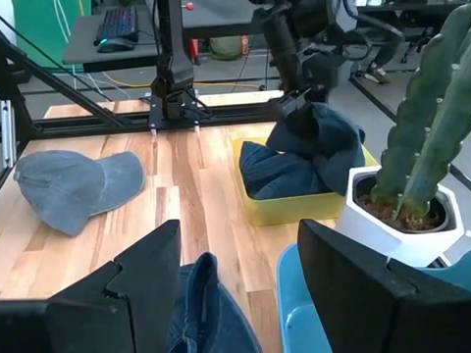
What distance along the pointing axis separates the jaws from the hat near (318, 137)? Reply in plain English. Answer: Along where the gripper points, the separation between its tips and the hat near (318, 137) is 41.2 centimetres.
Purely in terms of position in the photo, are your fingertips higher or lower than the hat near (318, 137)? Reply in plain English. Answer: In the photo, the fingertips appear lower than the hat near (318, 137).
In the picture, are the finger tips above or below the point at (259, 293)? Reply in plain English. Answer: The finger tips appear above the point at (259, 293) in the picture.
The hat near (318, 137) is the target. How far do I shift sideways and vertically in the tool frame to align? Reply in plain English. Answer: The alignment correction needed for the hat near (318, 137) in gripper coordinates is 15.6 centimetres right and 6.4 centimetres down.
